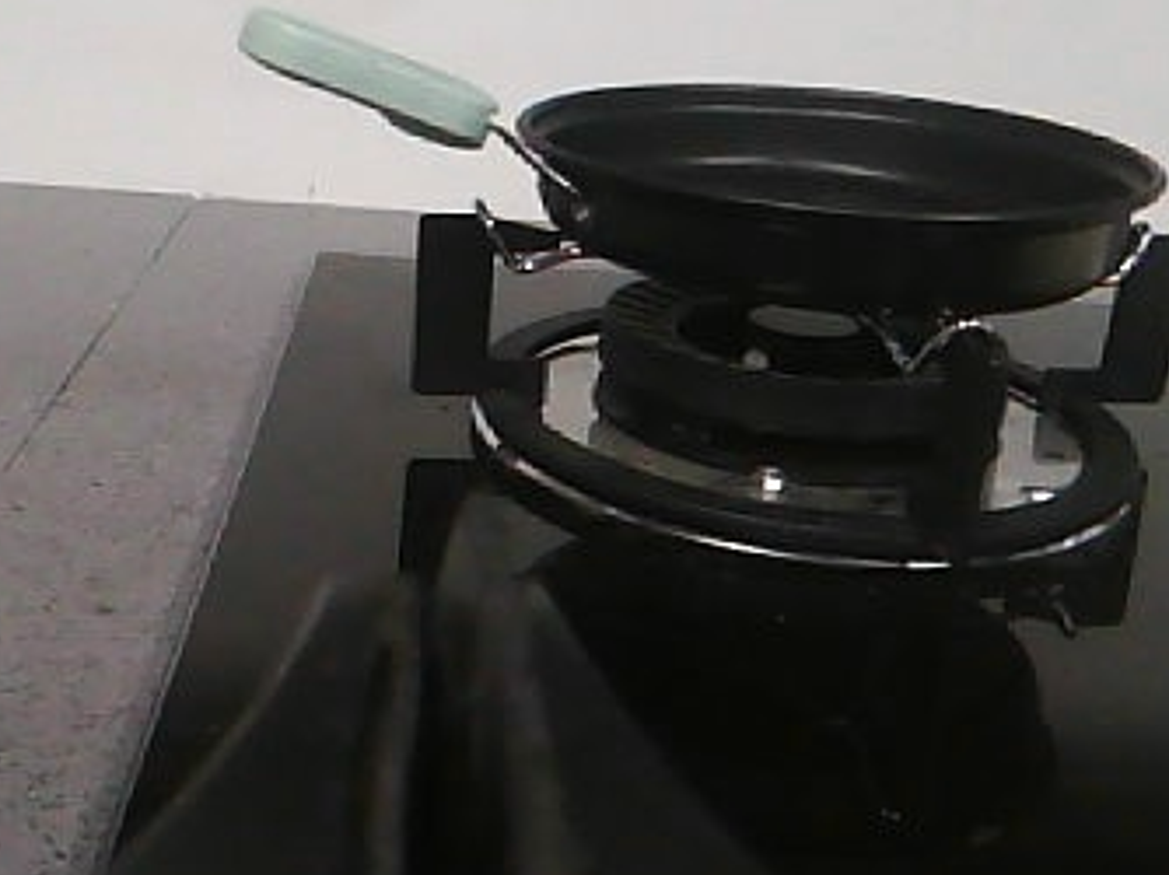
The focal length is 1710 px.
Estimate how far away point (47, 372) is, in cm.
51.1
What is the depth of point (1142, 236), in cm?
44.2
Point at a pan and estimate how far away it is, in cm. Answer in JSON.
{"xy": [911, 222], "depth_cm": 38.9}
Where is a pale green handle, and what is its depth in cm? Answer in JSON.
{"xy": [435, 106], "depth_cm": 41.5}
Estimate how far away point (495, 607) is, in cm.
11.5
